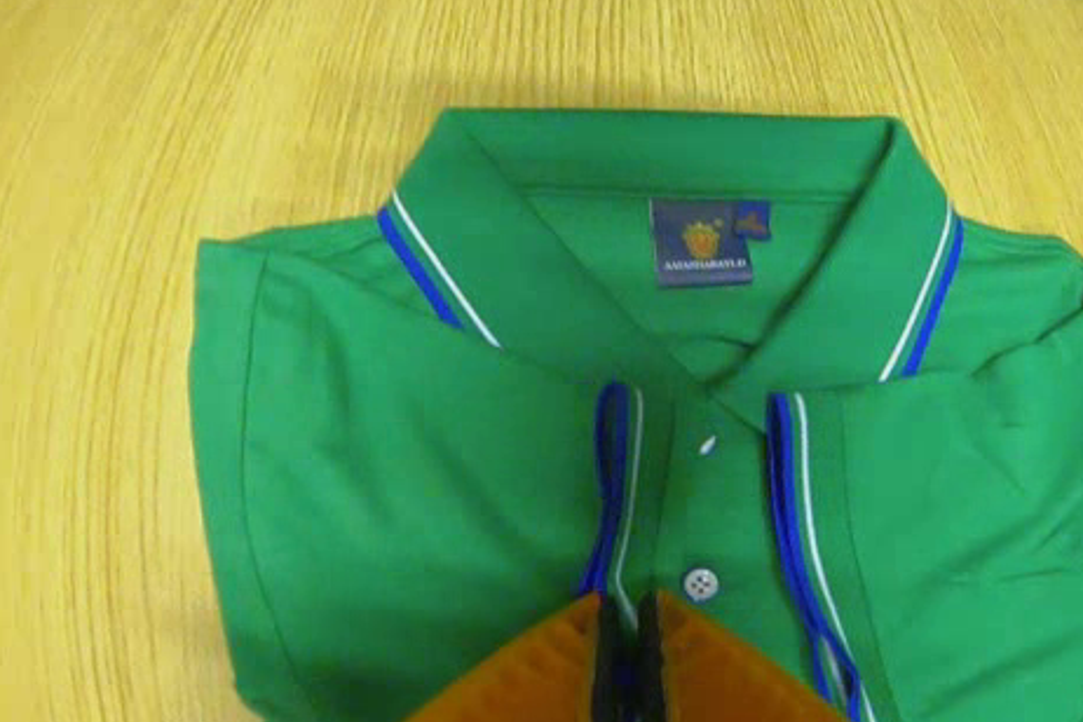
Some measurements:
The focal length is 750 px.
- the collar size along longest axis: 15 centimeters.
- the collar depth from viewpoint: 20 centimeters.
